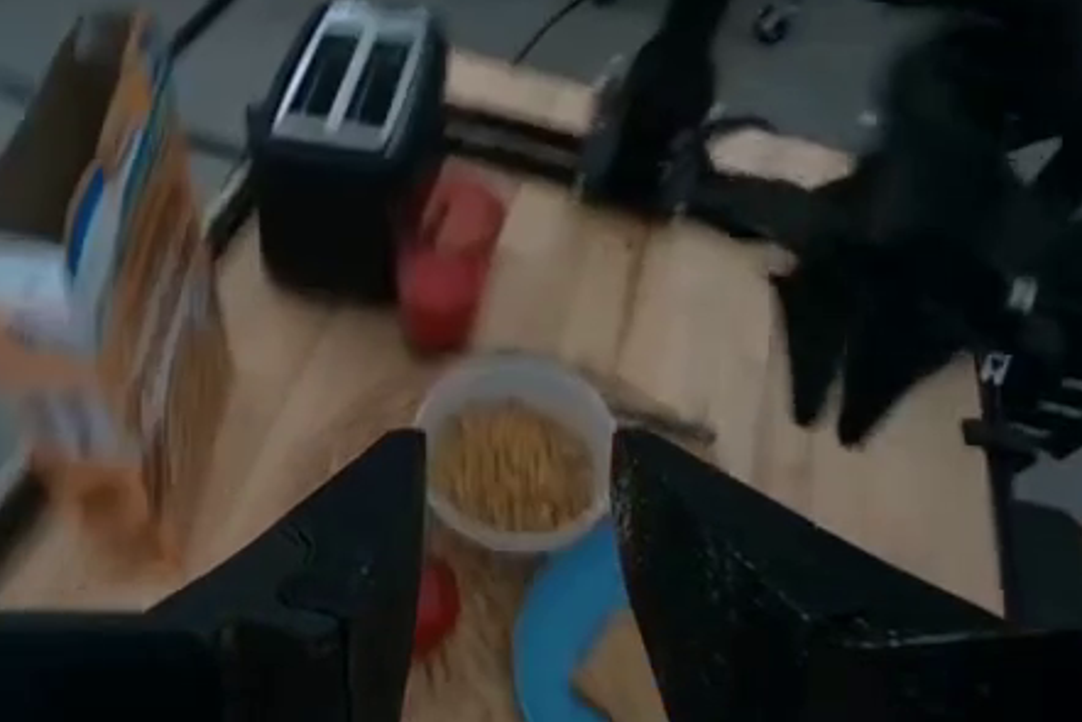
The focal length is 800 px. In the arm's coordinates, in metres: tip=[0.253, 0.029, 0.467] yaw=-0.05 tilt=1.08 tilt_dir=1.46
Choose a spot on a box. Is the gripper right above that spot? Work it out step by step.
Box: at (82, 280)
Spot straight below the gripper: below the image
Offset right in the image ≈ -0.156 m
Offset up in the image ≈ 0.181 m
Image right, in the arm's axes = (cos(yaw), sin(yaw)) = (cos(-0.05), sin(-0.05)) = (0.999, -0.050)
Image up, in the arm's axes = (-sin(yaw), cos(yaw)) = (0.050, 0.999)
Move = offset right × image right + offset up × image up = -0.156 × (0.999, -0.050) + 0.181 × (0.050, 0.999) = (-0.147, 0.189) m
Goal = tip + move = (0.253, 0.029) + (-0.147, 0.189) = (0.106, 0.218) m
Length of the move = √((-0.147)² + 0.189²) = 0.239 m
Lined up (within 0.02 m)? 0.239 ≥ 0.02, so no
